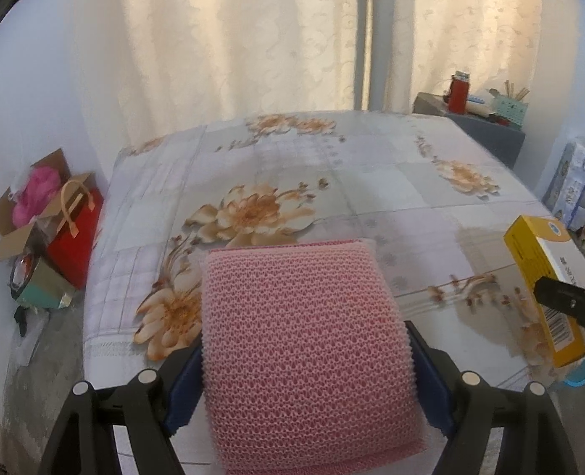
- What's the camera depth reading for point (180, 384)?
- 6.7 cm
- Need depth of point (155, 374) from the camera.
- 6.6 cm
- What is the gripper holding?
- A reddish-pink textured block
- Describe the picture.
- A robot's view shows a table with a pale floral cover, a large reddish-pink textured object between black jaws in front, and assorted items around the edges of the room.
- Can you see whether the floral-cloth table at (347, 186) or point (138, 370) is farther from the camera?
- The floral-cloth table at (347, 186)
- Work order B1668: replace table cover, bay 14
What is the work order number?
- The work order number is B1668.
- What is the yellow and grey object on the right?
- A box
